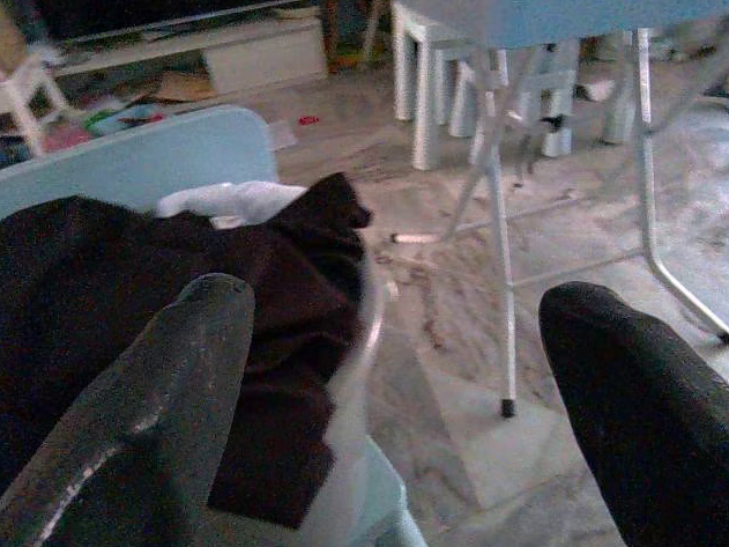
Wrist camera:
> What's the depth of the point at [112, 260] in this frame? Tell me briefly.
Its depth is about 13.2 inches.
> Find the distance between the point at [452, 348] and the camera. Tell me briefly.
The point at [452, 348] sits about 40.0 inches away.
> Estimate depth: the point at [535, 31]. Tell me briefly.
Around 13.9 inches.
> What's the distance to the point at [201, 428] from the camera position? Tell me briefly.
Approximately 2.8 inches.
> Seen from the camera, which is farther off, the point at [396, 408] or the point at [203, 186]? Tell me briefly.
The point at [396, 408] is more distant.
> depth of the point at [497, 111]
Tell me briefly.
It's roughly 30.9 inches from the lens.
